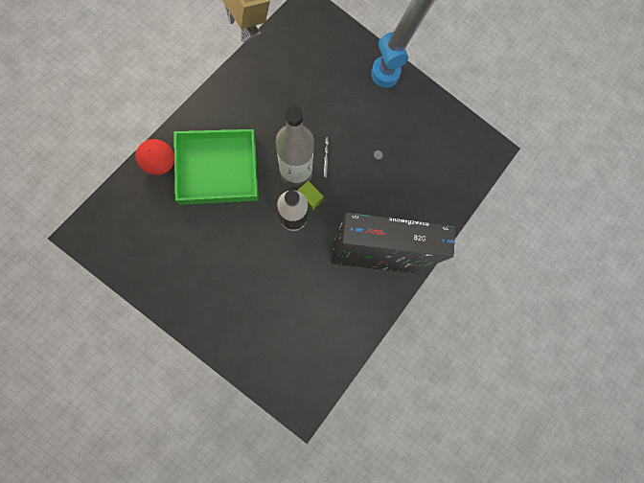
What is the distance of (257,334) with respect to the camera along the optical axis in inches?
37.44

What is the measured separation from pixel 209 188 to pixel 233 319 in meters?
0.31

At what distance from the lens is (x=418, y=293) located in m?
1.60

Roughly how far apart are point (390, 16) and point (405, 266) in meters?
1.40

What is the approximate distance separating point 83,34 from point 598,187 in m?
2.21

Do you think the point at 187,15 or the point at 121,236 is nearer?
the point at 121,236

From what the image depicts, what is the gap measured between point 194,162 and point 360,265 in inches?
18.16

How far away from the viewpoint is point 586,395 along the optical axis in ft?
5.13

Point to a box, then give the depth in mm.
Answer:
(391,243), 718 mm

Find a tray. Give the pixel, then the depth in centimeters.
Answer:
(215, 166), 101.4 centimeters

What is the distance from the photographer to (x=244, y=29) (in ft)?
2.41

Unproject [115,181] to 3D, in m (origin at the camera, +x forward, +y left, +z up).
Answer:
(0.999, 0.468, 0.137)

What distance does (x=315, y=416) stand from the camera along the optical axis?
92.5 cm

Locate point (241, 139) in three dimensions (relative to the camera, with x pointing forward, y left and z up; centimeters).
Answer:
(102.9, 19.3, 24.6)

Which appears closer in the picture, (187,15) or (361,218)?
(361,218)

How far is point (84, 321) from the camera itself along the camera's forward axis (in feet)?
5.04

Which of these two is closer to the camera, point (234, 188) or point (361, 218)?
point (361, 218)

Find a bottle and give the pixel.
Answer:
(294, 149)

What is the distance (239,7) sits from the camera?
0.68 metres

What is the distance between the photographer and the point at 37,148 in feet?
5.38
